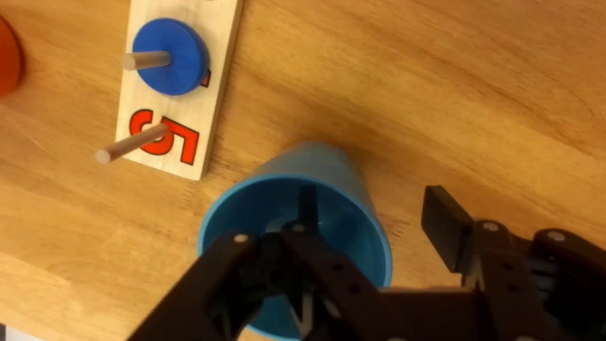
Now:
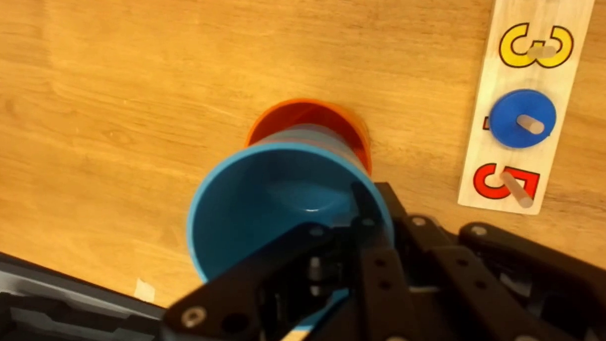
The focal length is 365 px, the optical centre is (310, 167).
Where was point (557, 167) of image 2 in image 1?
[229, 129]
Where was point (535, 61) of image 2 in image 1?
out of view
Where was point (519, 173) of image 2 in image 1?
[178, 128]
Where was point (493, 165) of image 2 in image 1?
[150, 112]
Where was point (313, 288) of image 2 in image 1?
on the gripper
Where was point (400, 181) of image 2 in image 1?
[62, 115]
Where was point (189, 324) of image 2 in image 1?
on the gripper
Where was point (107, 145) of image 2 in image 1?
out of view
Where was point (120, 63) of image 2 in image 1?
out of view
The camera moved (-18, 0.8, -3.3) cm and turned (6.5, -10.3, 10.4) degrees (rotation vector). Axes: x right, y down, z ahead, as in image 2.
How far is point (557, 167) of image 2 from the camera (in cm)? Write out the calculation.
Match in image 1: (229, 129)
Lens distortion: small
Corrected for the turn = (229, 129) rotated by (-6.5, 10.3, -10.4) degrees = (294, 180)
Parallax in x = 294 - 557 = -263 px
Pixels from centre = 294 - 310 = -16 px
Depth = (focal length * move right - pixels from centre * move ahead) / parallax = (365 * (-18) - (-16) * (-3.3)) / (-263) = (-6570 - 52.8) / (-263) = -6622.8 / (-263) = 25.2 cm
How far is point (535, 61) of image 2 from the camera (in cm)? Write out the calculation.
Match in image 1: out of view, so can't triangulate
Estimated depth: about 23.1 cm
